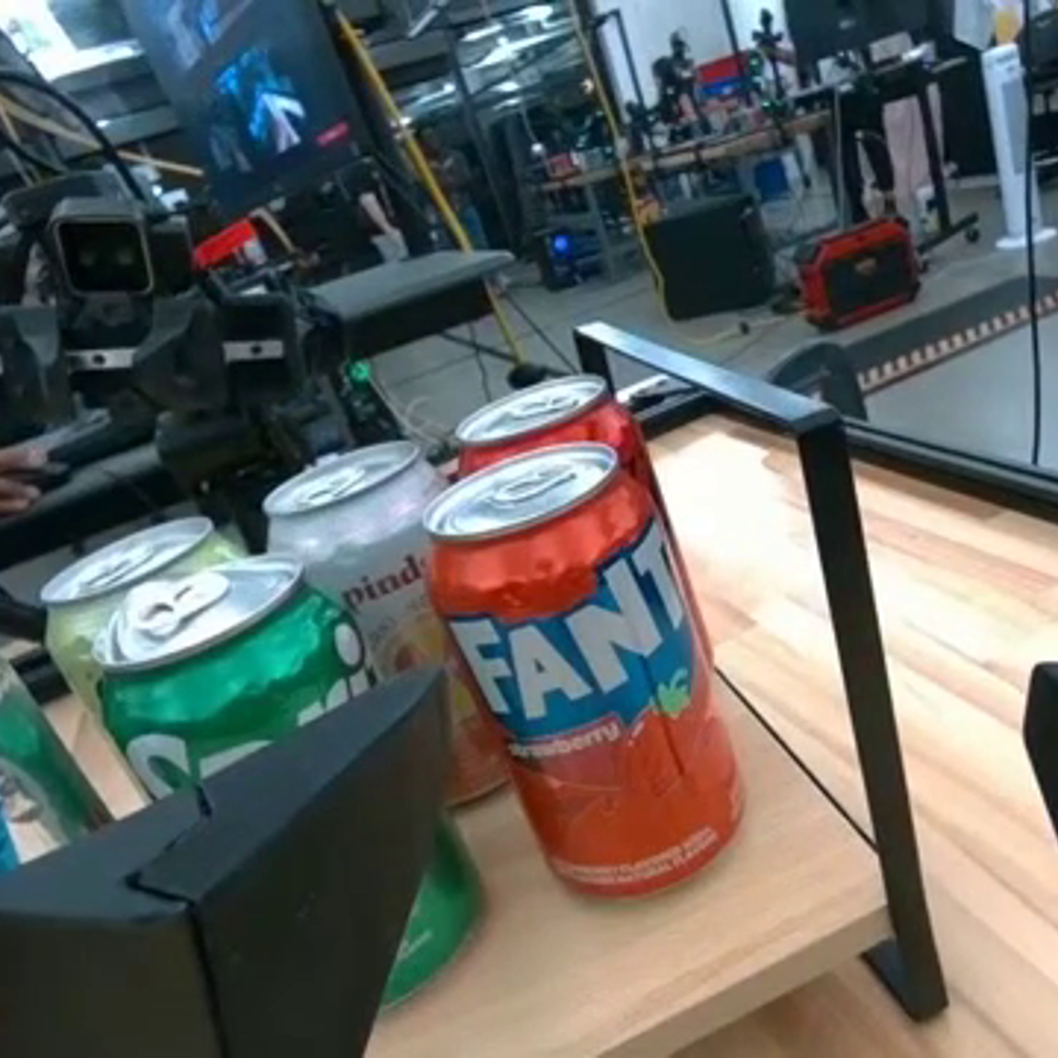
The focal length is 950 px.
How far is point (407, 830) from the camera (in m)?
0.093
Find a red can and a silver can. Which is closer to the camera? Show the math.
Red can: at (559, 586), depth ≈ 23.5 cm
Silver can: at (345, 512), depth ≈ 30.6 cm
Comparison: 23.5 < 30.6
Answer: red can
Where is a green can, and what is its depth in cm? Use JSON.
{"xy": [227, 650], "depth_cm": 22.2}
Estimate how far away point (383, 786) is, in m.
0.088
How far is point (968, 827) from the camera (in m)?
0.330
